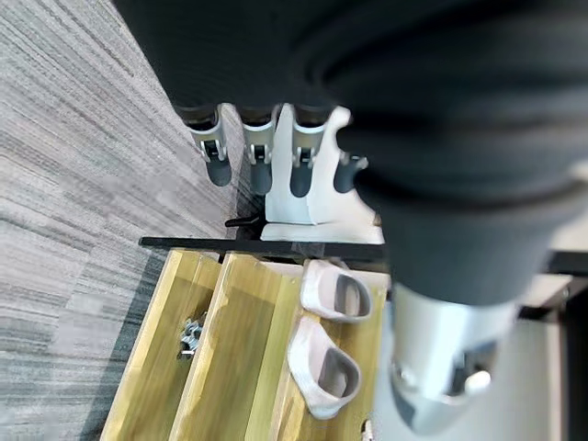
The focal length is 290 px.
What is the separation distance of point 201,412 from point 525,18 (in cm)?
61.0

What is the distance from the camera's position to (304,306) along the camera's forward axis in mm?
435

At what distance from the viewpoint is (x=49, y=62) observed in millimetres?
520

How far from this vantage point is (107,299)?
0.626 meters

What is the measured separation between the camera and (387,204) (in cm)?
5.7

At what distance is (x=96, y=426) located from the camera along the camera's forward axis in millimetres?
614

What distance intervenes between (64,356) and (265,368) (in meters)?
0.401

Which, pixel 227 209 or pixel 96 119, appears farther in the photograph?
pixel 227 209

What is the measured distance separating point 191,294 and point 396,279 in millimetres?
689

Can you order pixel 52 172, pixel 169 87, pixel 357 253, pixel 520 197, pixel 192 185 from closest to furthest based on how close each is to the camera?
pixel 520 197 → pixel 169 87 → pixel 357 253 → pixel 52 172 → pixel 192 185

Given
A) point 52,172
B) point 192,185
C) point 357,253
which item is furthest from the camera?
point 192,185

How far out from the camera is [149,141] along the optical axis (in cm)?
69.1

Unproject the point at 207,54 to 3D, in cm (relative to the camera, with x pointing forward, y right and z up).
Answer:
(6.7, -2.2, 4.4)

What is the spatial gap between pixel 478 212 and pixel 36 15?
2.597ft

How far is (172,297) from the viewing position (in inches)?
25.42

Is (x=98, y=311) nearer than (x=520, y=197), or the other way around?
(x=520, y=197)

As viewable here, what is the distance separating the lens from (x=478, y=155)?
44 millimetres

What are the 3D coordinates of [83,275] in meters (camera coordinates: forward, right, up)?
(0.584, -0.448, -0.076)

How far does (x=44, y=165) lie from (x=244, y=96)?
0.647 m

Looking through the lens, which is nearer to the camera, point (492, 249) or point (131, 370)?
point (492, 249)

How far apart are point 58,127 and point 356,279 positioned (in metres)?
0.639

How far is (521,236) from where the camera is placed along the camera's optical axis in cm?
4.8

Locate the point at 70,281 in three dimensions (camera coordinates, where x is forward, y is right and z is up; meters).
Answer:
(0.567, -0.460, -0.086)
